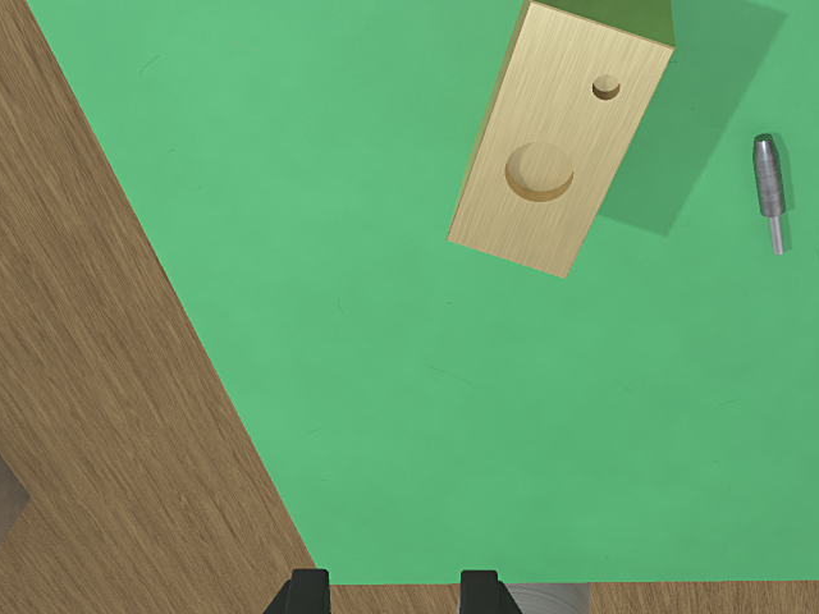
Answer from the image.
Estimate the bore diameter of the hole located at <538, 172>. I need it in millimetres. 20
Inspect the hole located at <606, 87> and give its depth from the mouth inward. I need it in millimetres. 6
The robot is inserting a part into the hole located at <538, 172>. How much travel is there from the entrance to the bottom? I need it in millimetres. 6
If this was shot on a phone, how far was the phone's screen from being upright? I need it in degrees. 51
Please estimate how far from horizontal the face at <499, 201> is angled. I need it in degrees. 0
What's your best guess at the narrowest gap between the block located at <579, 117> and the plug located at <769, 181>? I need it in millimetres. 46
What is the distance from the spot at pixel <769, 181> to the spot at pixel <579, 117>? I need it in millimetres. 88
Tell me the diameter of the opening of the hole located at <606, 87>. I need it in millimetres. 7
